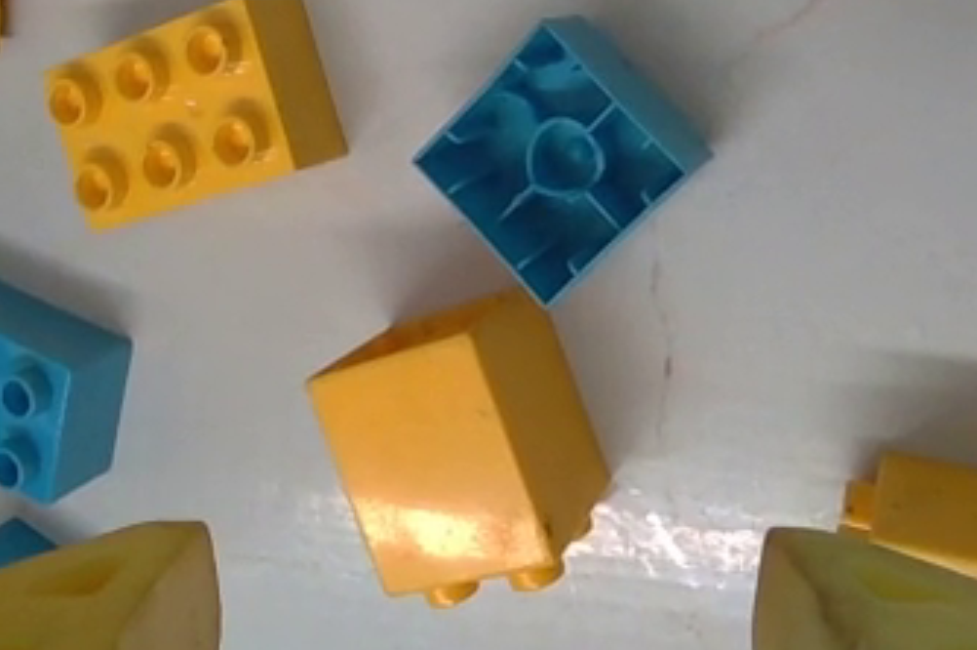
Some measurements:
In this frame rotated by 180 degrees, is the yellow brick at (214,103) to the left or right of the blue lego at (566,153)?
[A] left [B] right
[B]
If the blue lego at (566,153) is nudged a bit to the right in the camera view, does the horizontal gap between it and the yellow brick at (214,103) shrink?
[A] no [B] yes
[A]
